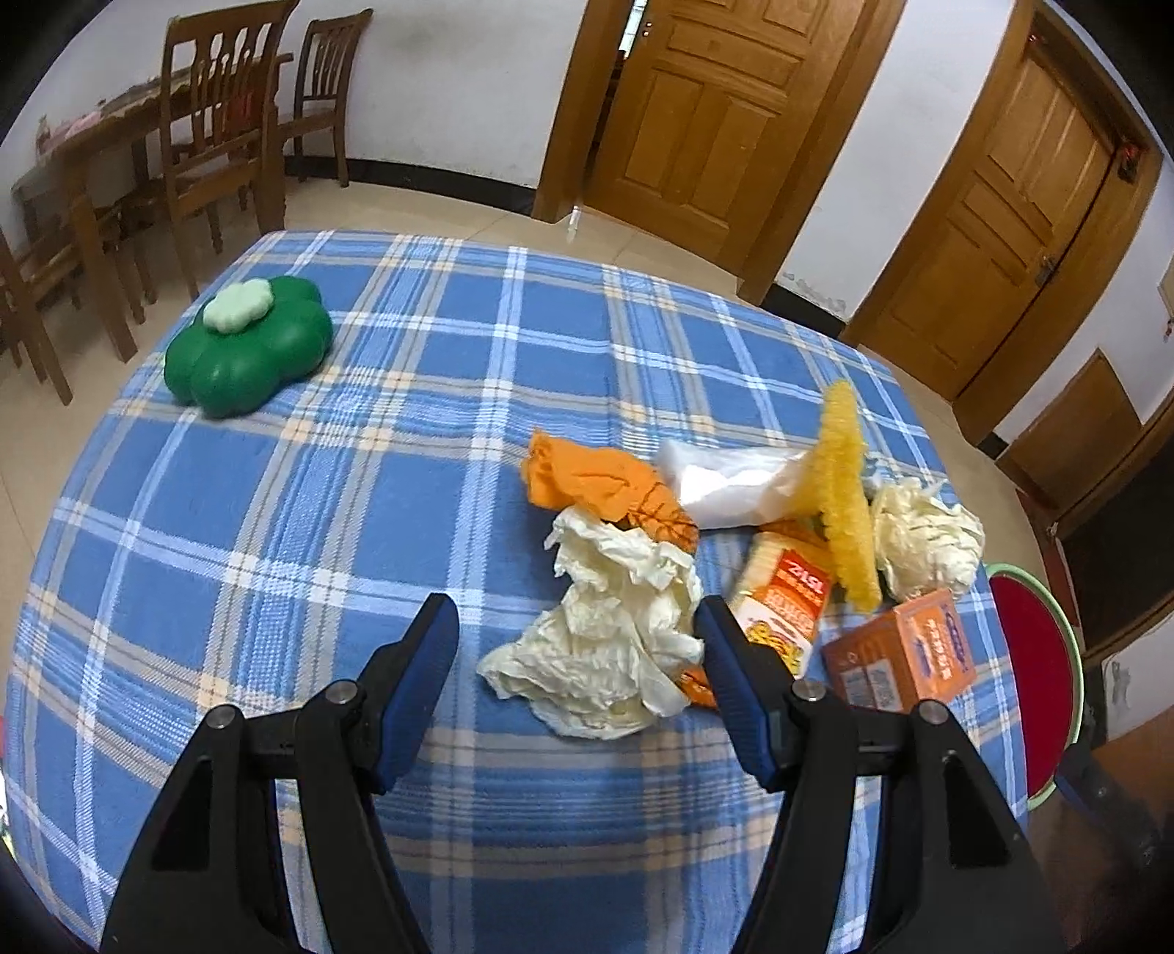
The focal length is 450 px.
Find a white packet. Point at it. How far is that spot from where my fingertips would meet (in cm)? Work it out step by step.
Where the fingertips would meet: pixel (580, 602), depth ≈ 13.1 cm
White packet: pixel (719, 485), depth ≈ 17.2 cm
Forward = object depth − fingertip depth = 17.2 − 13.1 = 4.1 cm
Right of the fingertips ≈ 5.4 cm
Down from the fingertips ≈ -3.5 cm
Distance = √(forward² + right² + down²) = √(4.1² + 5.4² + (-3.5)²) = 7.6 cm
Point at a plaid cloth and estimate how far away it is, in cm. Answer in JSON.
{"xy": [242, 561], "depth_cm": 13.1}
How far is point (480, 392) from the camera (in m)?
0.204
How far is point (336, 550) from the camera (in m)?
0.144
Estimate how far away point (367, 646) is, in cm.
12.9
